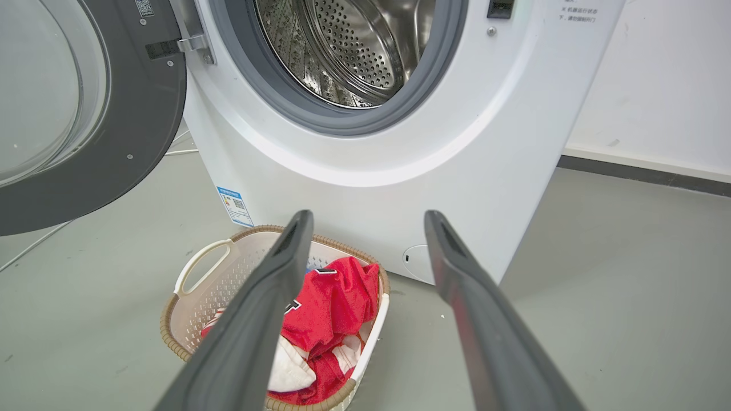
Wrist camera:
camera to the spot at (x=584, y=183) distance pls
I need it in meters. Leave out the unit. 0.823
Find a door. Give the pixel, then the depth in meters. (x=142, y=114), 0.408 m
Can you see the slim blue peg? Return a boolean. false
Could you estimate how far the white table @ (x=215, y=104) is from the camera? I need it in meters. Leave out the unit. not in view
